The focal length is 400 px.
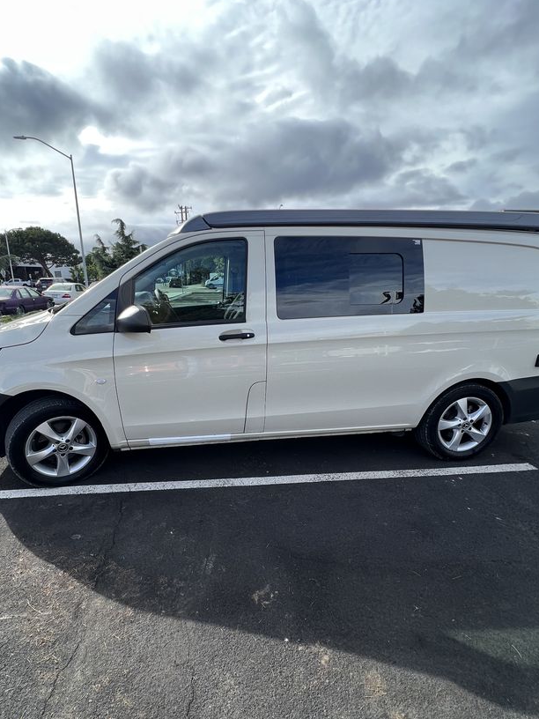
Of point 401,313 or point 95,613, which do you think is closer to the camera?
point 95,613

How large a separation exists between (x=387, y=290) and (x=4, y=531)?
350 centimetres

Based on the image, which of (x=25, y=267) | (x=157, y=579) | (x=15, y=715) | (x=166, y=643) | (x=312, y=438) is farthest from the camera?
(x=25, y=267)

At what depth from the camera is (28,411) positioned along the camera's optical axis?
10.1 ft

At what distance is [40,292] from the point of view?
76.5 ft

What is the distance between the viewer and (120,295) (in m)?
3.15

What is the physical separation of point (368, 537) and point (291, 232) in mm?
2366

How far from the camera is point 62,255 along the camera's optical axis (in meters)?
78.7

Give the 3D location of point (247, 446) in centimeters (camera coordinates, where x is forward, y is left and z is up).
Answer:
(403, 24, -89)

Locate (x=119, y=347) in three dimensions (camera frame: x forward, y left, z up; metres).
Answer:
(3.09, 1.18, 0.09)

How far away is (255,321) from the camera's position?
3.25 metres

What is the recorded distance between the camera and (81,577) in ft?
7.56

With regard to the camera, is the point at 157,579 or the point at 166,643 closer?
the point at 166,643

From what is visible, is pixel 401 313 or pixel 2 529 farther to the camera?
pixel 401 313

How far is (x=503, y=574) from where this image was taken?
8.09 feet

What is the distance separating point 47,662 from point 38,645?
5.0 inches

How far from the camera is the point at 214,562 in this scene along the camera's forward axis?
246 centimetres

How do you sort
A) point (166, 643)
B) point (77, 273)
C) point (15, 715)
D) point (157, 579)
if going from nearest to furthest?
point (15, 715) < point (166, 643) < point (157, 579) < point (77, 273)

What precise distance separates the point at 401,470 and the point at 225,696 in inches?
98.2

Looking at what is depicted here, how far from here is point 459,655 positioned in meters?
1.91

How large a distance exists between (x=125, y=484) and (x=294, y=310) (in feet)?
6.67

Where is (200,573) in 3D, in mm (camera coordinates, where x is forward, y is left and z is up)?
(2368, 428, -1316)

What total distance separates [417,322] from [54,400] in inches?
121
